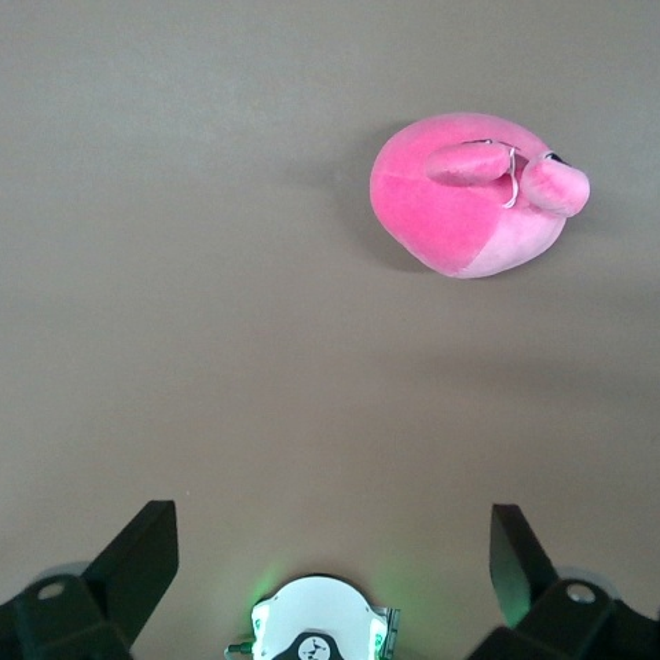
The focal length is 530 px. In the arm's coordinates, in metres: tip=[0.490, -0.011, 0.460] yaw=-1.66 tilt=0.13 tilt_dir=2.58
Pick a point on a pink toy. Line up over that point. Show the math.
Pink toy: at (469, 191)
Going straight down, the gripper lands at: (382, 313)
Error right in the image: about 0.076 m
Error up in the image: about 0.119 m
Image right, in the arm's axes = (cos(yaw), sin(yaw)) = (cos(-1.66), sin(-1.66)) = (-0.089, -0.996)
Image up, in the arm's axes = (-sin(yaw), cos(yaw)) = (0.996, -0.089)
Move = error right * image right + error up * image up = 0.076 * (-0.089, -0.996) + 0.119 * (0.996, -0.089) = (0.112, -0.086) m
Goal = tip + move = (0.490, -0.011) + (0.112, -0.086) = (0.602, -0.097) m
Length of the move = sqrt(0.112^2 + (-0.086)^2) = 0.141 m
Already lined up (within 0.02 m)? 0.141 >= 0.02, so no
